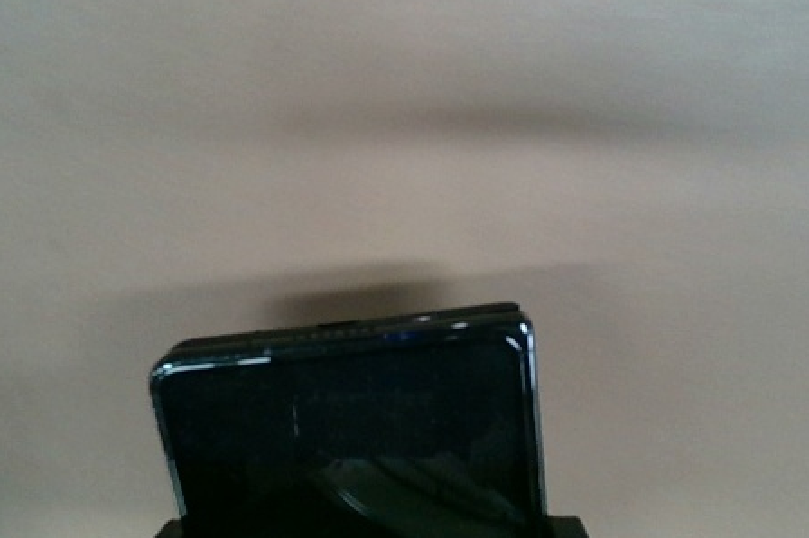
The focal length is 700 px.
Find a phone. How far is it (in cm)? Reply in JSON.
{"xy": [356, 472], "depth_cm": 13.3}
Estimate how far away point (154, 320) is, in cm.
15.6
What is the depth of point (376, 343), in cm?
12.7
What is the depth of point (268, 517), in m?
0.13
